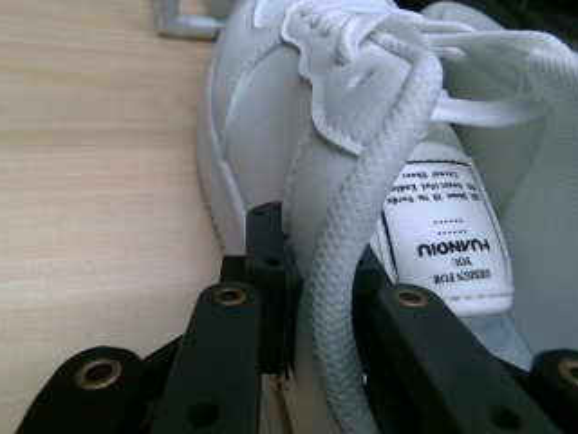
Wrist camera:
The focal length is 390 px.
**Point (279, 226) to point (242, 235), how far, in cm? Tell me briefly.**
Measured in 3D, the distance from point (279, 226) to point (242, 235) is 3.4 cm.

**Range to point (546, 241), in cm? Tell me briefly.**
From the viewpoint of this photo, point (546, 241) is 10.2 cm away.

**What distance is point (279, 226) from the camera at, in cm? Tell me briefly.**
Looking through the camera, point (279, 226) is about 9.3 cm away.

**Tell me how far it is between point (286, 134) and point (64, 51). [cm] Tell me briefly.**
A straight line from point (286, 134) to point (64, 51) would be 17.5 cm long.

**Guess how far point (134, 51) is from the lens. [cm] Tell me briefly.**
Looking through the camera, point (134, 51) is about 22.5 cm away.

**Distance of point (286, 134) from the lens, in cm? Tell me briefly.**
The range from the camera to point (286, 134) is 10.6 cm.

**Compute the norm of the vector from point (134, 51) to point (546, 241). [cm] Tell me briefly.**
The vector from point (134, 51) to point (546, 241) has a length of 22.4 cm.

